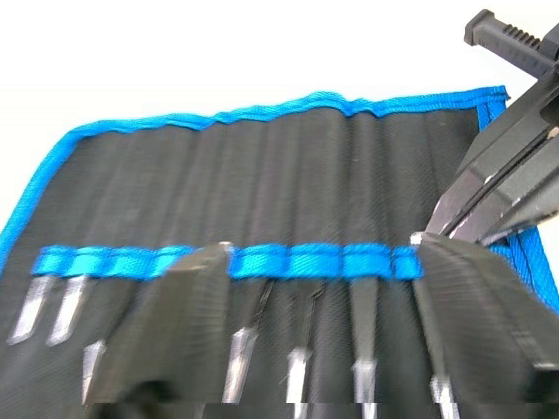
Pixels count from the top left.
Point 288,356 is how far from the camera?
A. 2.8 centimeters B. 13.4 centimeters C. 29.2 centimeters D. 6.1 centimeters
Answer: B.
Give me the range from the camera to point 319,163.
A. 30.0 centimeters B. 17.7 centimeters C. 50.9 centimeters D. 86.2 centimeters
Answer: B.
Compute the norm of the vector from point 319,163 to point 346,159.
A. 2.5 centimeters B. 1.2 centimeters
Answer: B.
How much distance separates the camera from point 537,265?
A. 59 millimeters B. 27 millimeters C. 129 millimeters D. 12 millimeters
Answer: C.
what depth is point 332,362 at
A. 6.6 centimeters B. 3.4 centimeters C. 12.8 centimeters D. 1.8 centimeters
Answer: C.
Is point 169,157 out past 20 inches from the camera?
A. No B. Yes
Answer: A.
